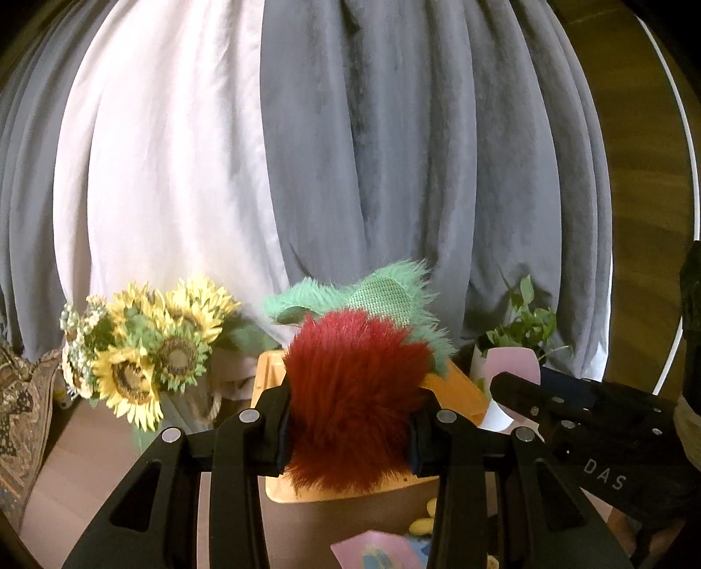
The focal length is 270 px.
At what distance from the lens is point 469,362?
1.814 feet

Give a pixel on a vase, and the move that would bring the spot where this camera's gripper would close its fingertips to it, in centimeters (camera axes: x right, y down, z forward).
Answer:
[184, 410], offset (-21.5, 11.4, 15.4)

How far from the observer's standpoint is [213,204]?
0.347 metres

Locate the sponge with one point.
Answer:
(510, 363)

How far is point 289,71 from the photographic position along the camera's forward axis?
1.032 ft

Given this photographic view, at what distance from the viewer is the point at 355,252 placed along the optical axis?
16.02 inches

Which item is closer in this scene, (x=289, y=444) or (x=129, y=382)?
(x=289, y=444)

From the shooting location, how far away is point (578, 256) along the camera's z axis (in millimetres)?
356

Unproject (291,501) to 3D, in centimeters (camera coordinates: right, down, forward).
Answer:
(-7.4, 26.9, 27.5)

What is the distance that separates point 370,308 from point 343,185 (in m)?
0.308

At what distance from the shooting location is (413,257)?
46.8 centimetres

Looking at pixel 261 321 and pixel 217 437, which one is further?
pixel 261 321

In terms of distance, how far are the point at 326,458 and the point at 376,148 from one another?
0.398 m

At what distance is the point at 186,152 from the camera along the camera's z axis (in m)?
0.318

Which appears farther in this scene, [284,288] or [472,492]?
[284,288]

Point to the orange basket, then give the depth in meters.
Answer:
(455, 385), 0.353 meters

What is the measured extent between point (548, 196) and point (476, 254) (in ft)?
0.639

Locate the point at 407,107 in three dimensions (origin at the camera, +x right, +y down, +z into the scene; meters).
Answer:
(0.100, -0.320, 0.365)

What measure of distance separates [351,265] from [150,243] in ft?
1.087

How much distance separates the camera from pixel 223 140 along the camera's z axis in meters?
0.314
